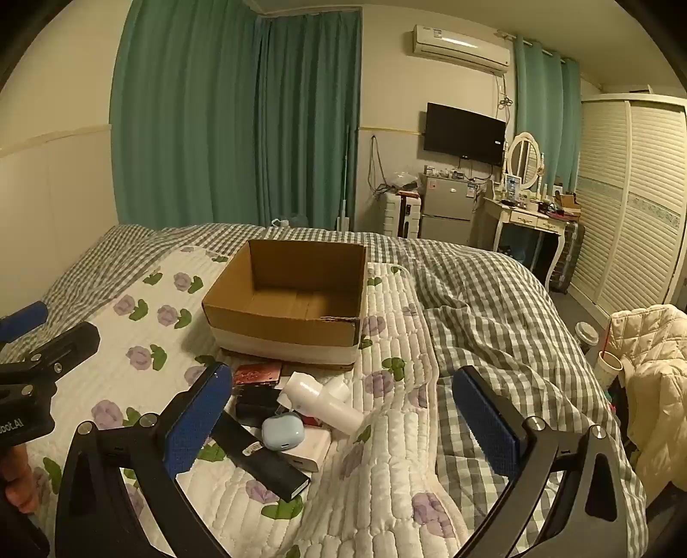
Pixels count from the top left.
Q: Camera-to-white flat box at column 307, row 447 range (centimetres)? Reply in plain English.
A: Around 25.4 cm.
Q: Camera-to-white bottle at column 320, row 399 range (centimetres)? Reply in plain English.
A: Around 27.7 cm.
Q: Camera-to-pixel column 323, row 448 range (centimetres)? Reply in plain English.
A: Around 25.9 cm.
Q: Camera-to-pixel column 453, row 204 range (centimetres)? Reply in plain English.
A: Around 183.2 cm.
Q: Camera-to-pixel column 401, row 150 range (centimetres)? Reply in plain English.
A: Around 201.3 cm.
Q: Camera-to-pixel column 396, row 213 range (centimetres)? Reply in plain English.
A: Around 186.7 cm.
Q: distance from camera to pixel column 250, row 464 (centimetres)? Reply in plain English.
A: Somewhere near 22.1 cm.
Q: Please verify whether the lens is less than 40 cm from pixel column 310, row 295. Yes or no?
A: no
